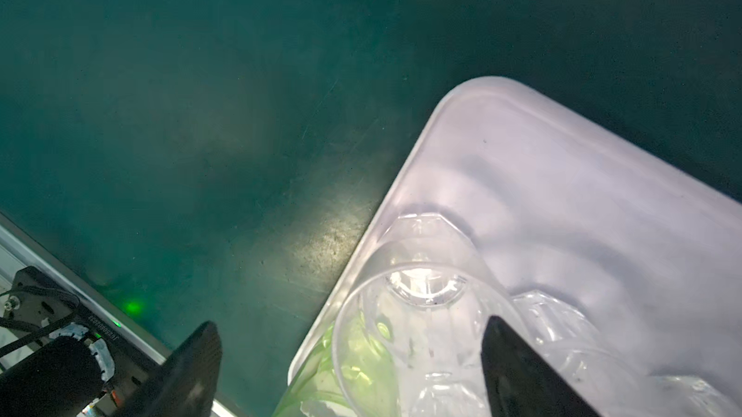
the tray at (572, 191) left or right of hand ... right
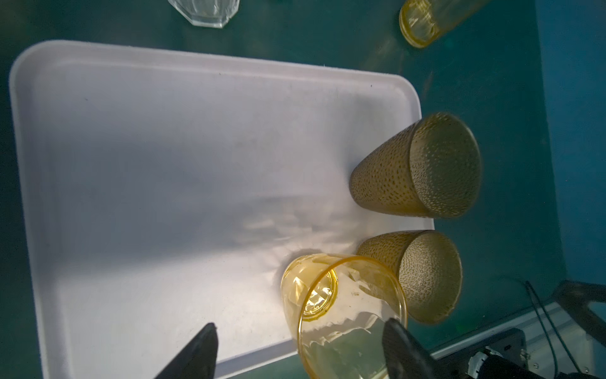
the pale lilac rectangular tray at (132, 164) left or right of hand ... left
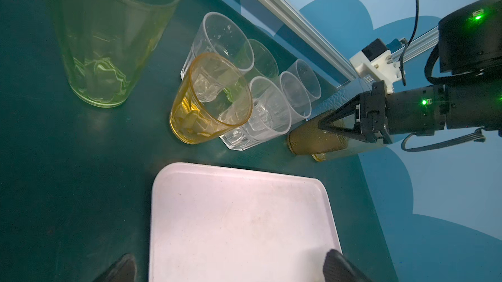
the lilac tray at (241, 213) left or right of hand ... right
